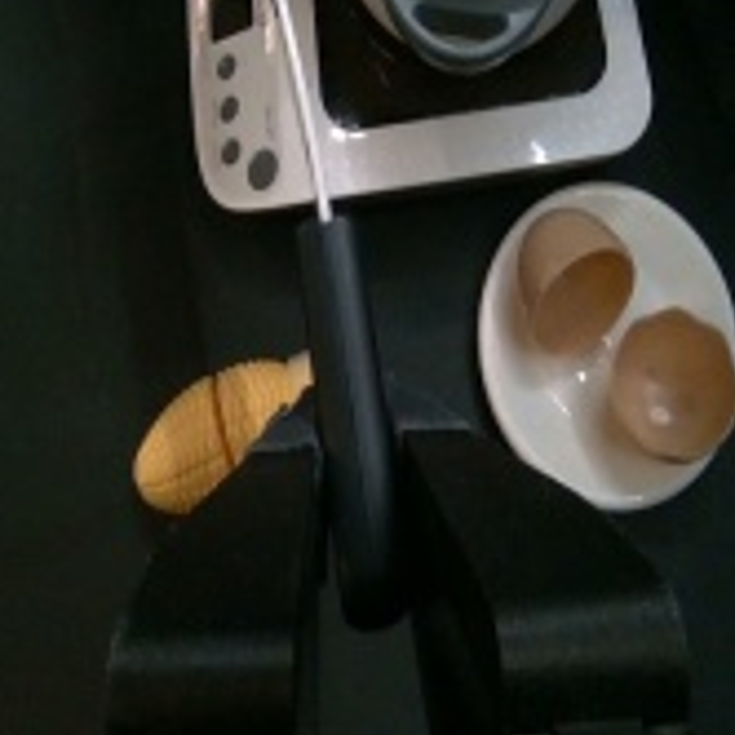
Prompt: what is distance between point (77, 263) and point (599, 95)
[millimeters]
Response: 254 mm

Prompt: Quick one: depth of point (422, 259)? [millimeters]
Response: 332 mm

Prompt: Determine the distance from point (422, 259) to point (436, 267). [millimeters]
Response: 7 mm

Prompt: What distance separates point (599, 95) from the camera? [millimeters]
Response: 320 mm

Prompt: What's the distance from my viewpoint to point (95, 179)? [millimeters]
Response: 340 mm

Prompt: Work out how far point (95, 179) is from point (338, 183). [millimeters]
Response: 127 mm

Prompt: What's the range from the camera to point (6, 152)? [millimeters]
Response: 344 mm

